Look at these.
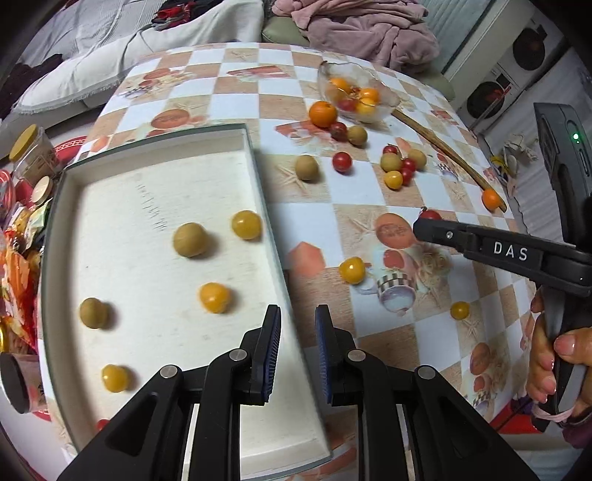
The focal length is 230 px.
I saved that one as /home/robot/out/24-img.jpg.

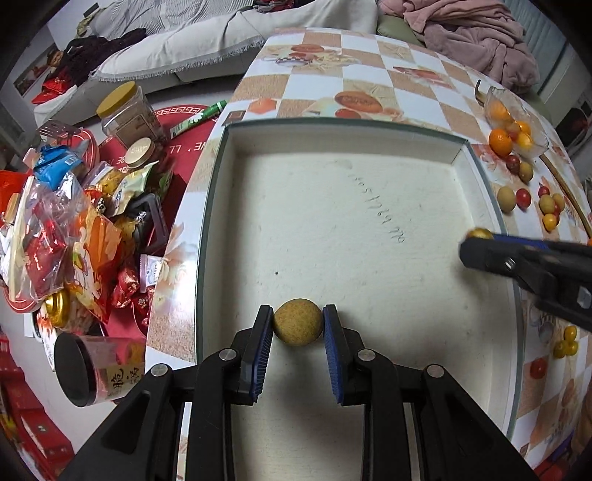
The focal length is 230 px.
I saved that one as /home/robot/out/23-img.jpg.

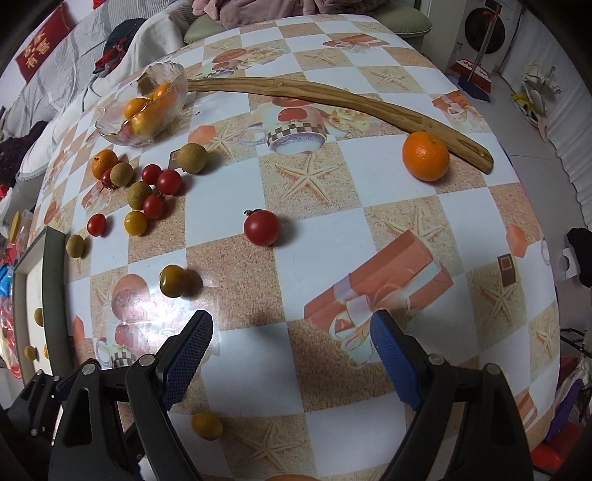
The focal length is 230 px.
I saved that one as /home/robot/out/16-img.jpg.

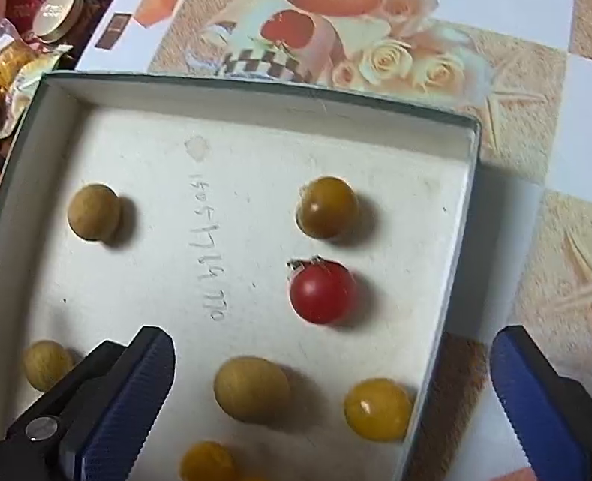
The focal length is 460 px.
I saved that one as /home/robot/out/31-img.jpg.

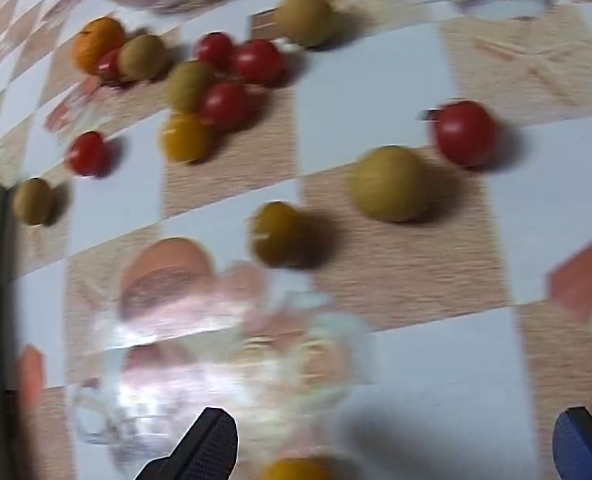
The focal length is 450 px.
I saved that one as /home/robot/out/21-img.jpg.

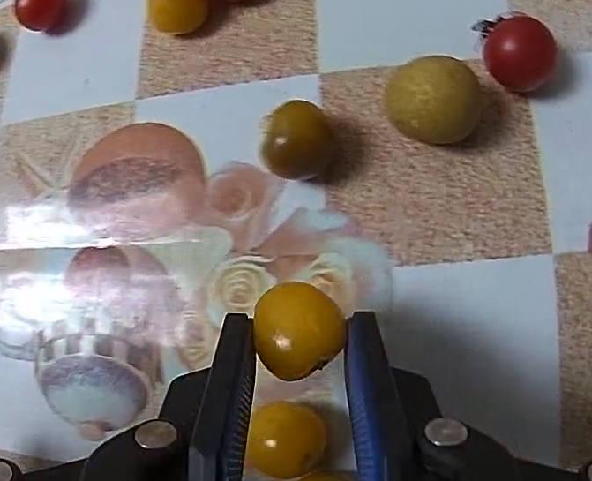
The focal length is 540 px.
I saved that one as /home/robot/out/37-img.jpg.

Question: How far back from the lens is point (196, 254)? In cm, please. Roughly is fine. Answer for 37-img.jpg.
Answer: 17 cm, roughly.

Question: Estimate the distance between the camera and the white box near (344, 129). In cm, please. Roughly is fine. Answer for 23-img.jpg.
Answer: It's about 16 cm away.

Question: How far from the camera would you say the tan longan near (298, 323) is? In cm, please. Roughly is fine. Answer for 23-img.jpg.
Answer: Approximately 11 cm.

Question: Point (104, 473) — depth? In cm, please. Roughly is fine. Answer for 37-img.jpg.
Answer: Maybe 7 cm.

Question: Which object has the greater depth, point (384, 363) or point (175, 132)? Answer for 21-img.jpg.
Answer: I think point (175, 132).

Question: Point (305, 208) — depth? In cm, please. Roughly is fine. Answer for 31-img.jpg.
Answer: Around 16 cm.

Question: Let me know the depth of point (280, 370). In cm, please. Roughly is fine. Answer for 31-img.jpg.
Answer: Somewhere near 17 cm.

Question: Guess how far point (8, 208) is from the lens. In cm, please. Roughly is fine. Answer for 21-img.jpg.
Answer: The depth is 26 cm.

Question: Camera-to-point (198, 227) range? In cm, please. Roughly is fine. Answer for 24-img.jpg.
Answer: I'd say 16 cm.

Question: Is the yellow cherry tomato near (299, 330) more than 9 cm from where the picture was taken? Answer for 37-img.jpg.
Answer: Yep

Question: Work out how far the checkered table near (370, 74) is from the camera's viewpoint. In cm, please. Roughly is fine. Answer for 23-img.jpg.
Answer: I'd say 23 cm.

